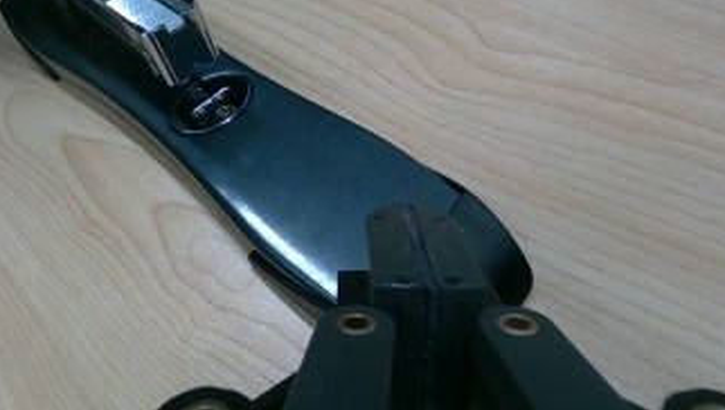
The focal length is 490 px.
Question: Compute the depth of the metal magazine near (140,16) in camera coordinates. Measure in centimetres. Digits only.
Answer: 13.6

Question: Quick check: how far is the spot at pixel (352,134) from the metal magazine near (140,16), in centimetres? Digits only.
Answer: 6.7

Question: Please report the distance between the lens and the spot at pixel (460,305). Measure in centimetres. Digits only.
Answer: 7.4

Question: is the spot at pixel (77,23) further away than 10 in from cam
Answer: No

